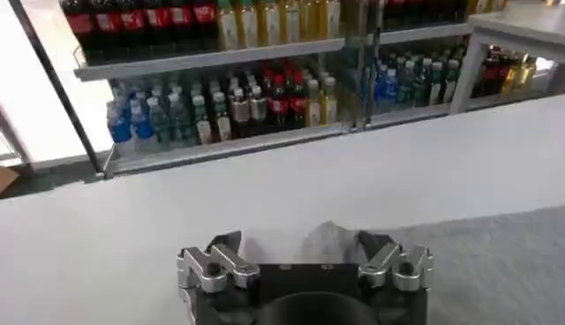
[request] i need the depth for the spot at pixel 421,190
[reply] The camera is separated from the spot at pixel 421,190 by 10.7 inches.
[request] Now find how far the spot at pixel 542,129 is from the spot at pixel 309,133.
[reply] From the spot at pixel 309,133 to the spot at pixel 542,129 it is 33.2 inches.
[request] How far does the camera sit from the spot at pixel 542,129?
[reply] The spot at pixel 542,129 has a depth from the camera of 13.8 inches.
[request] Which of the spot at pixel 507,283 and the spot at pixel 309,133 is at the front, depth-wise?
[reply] Between the spot at pixel 507,283 and the spot at pixel 309,133, the lens is nearest to the spot at pixel 507,283.
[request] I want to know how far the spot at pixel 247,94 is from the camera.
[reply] From the look of it, the spot at pixel 247,94 is 43.1 inches from the camera.
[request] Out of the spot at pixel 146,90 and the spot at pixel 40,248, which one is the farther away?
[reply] Of the spot at pixel 146,90 and the spot at pixel 40,248, the one sitting further away is the spot at pixel 146,90.
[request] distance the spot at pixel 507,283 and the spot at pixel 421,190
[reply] Taking depth into account, the spot at pixel 507,283 and the spot at pixel 421,190 are 3.9 inches apart.
